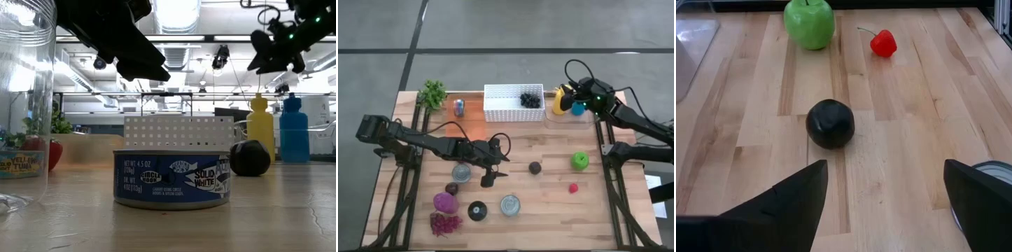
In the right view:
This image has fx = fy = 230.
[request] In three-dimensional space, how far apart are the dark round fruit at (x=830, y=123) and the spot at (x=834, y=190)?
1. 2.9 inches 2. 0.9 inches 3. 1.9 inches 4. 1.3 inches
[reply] 1.
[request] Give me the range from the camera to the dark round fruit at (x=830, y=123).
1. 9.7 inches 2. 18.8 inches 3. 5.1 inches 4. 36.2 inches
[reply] 1.
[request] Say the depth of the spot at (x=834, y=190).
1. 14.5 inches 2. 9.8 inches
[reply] 2.
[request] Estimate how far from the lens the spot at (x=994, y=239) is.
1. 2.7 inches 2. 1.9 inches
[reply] 1.
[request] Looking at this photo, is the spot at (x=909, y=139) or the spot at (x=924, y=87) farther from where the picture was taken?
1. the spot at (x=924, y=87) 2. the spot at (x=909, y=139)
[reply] 1.
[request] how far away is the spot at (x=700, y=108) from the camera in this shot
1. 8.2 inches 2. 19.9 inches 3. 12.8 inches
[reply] 3.
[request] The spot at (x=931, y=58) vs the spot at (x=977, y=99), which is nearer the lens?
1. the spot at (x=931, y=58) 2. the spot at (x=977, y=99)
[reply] 2.
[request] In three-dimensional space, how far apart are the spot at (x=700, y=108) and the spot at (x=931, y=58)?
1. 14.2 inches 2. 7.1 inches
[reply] 1.
